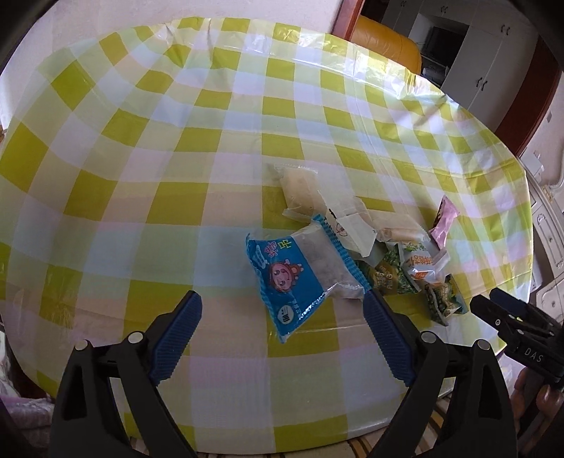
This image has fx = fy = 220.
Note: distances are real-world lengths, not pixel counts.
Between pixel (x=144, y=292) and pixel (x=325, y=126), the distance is 34.9 centimetres.
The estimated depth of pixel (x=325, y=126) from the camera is 33.2 centimetres.
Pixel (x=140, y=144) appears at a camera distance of 21.7 centimetres.
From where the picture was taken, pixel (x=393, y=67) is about 36.6 centimetres away.
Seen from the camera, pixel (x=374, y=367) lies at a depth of 14.4 centimetres.
